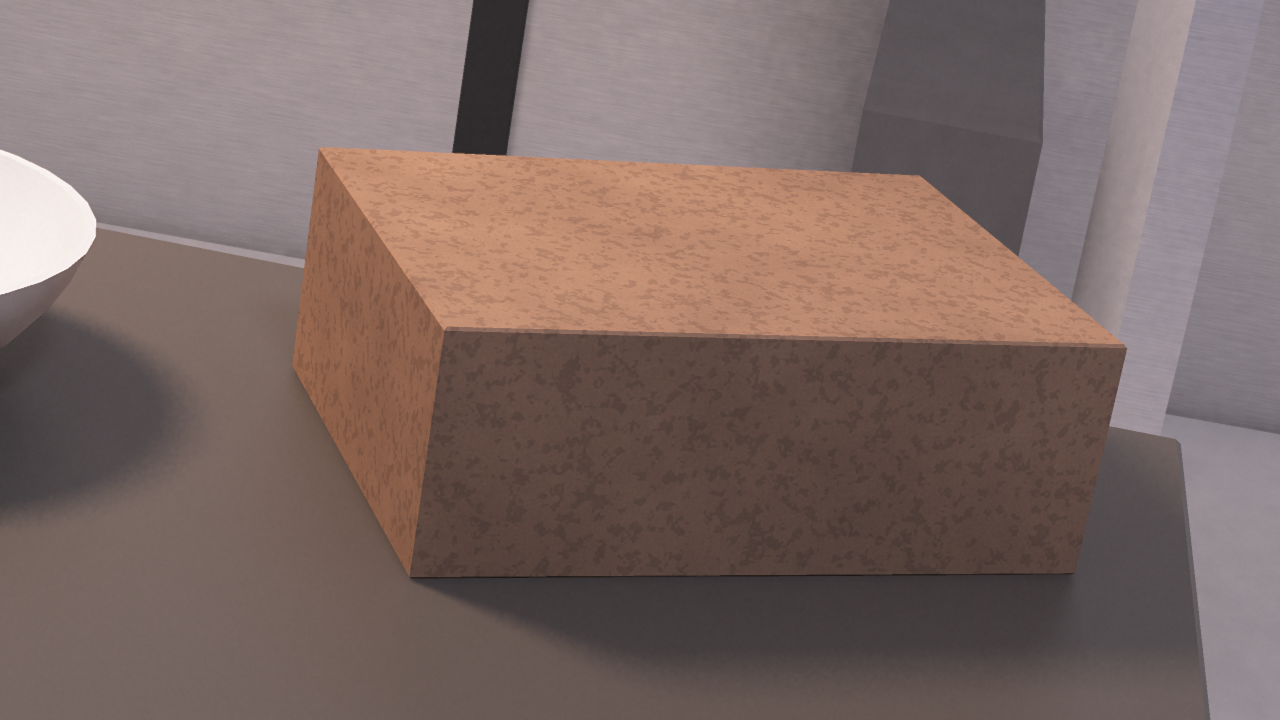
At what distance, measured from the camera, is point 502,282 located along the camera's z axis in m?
0.738

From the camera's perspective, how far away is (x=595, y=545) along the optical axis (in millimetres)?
740

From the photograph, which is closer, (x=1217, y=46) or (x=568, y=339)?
(x=568, y=339)

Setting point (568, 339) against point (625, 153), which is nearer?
point (568, 339)

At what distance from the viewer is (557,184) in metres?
0.821

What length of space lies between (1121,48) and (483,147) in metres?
0.648

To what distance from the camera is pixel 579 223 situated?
0.792 metres

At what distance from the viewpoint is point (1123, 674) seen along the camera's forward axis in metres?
0.740

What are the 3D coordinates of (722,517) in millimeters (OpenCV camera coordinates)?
(21, 41, 749)

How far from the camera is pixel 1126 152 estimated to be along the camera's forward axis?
197.8cm

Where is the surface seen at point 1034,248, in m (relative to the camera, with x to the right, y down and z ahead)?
(0.403, -0.114, 2.965)

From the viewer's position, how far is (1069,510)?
784 mm

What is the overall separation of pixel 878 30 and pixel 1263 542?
633 mm

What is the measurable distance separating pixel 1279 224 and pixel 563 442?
231.1 cm

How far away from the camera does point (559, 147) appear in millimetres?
2973

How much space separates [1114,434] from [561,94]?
82.17 inches

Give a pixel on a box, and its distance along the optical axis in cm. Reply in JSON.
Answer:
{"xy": [693, 371], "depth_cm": 72.9}

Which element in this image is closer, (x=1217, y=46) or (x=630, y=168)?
(x=630, y=168)
